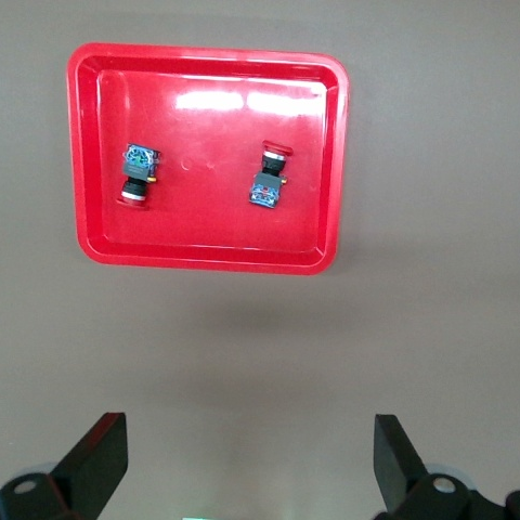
the red tray how wide
A rough figure will do. Tell me briefly. -> In reality, the red tray is 33cm wide.
What's the depth of the red tray in this frame? A rough figure will do. Answer in a sentence. -> The picture puts the red tray at a depth of 52cm.
